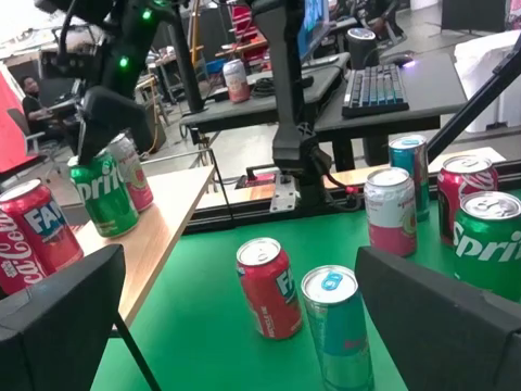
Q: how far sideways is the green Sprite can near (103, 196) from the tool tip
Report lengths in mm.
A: 156 millimeters to the left
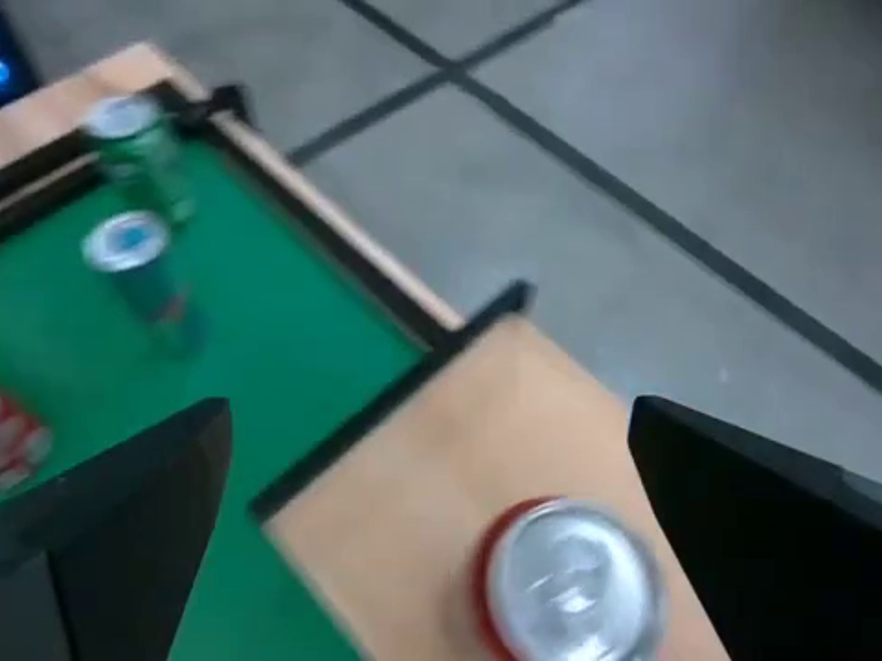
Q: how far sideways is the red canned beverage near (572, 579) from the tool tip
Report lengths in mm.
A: 55 millimeters to the right
